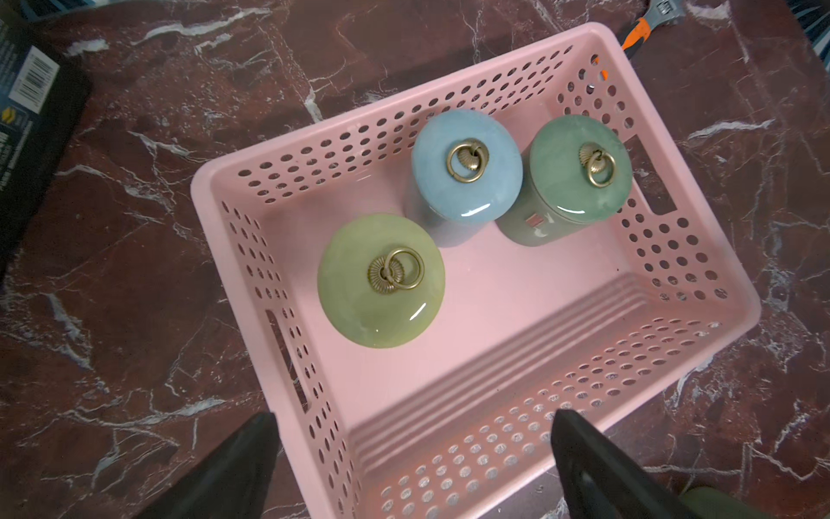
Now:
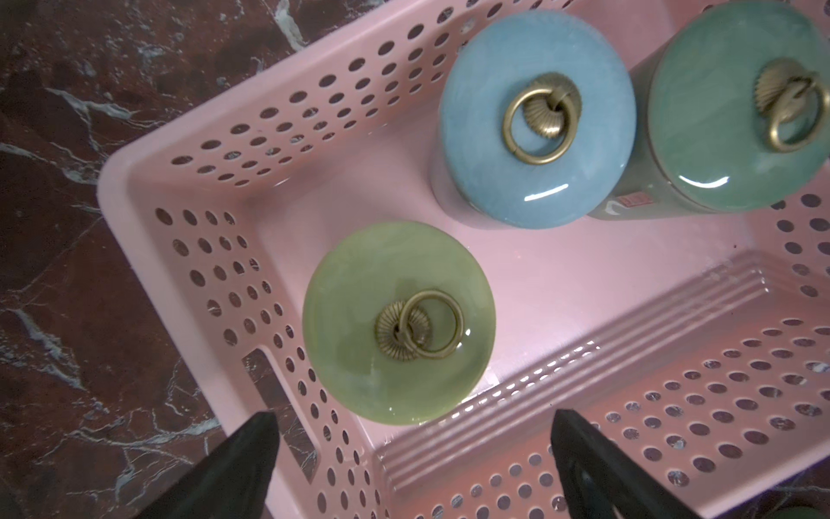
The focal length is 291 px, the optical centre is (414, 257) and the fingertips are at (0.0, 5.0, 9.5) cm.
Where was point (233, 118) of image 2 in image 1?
[284, 150]
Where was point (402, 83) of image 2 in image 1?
[389, 145]
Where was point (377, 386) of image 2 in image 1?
[367, 313]
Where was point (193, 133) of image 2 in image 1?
[258, 156]
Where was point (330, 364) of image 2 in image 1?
[336, 299]
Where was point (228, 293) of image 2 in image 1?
[257, 267]
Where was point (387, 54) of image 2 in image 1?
[382, 125]
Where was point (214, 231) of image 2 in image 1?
[249, 228]
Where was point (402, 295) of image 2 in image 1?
[385, 251]
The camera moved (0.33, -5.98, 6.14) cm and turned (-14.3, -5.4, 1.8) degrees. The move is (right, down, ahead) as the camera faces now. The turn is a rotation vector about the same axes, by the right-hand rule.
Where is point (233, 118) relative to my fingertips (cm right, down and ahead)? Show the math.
Same point in image 1: (284, 150)
Lens distortion: small
Without the rotation = (284, 150) rotated by (14.3, 5.4, -1.8) degrees = (296, 68)
Parallax in x = 296 - 233 = 63 px
Pixels from centre = 296 - 414 = -118 px
Depth = (focal length × move right - pixels from centre × move ahead) / parallax = (291 × 0.33 - (-118) × 6.14) / 63 = (96.03 - (-724.52)) / 63 = 820.55 / 63 = 13.0 cm
Right of the camera ≈ -8.1 cm
Down from the camera ≈ -5.8 cm
From the fingertips = (right, down, depth) - fingertips = (-8.1, -5.8, 13.0) - (0.0, 5.0, 9.5) = (-8.1, -10.8, 3.5) cm
Would closing now pinch that exact spot? no
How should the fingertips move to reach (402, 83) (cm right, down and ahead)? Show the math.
Same point in image 1: (389, 145)
Lens distortion: small
Without the rotation = (389, 145) rotated by (14.3, 5.4, -1.8) degrees = (410, 52)
Parallax in y = 52 - 83 = -31 px
Pixels from centre = 52 - 257 = -205 px
Depth = (focal length × move down - pixels from centre × move ahead) / parallax = (291 × (-5.98) - (-205) × 6.14) / (-31) = (-1740.18 - (-1258.7)) / (-31) = -481.48 / (-31) = 15.5 cm
Right of the camera ≈ -0.6 cm
Down from the camera ≈ -8.7 cm
From the fingertips = (right, down, depth) - fingertips = (-0.6, -8.7, 15.5) - (0.0, 5.0, 9.5) = (-0.6, -13.7, 6.0) cm
Would closing now pinch that exact spot? no
